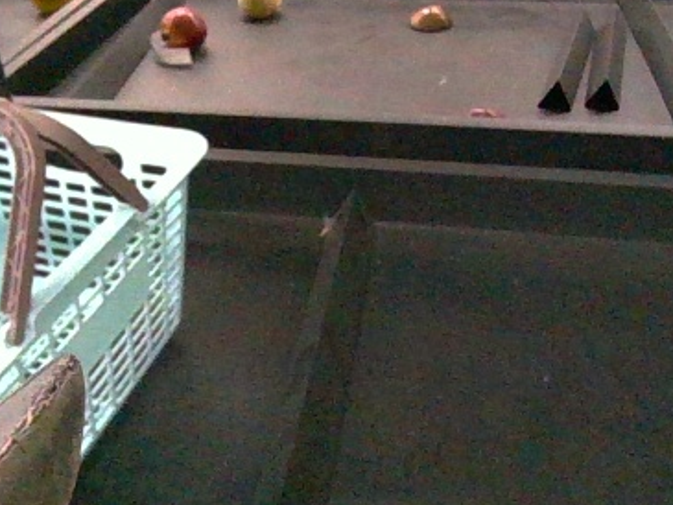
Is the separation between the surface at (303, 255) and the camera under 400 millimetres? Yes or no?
no
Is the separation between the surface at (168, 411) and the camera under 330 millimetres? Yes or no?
no
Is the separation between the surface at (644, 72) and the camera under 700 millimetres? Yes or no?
no
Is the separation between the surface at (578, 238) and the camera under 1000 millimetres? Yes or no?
yes
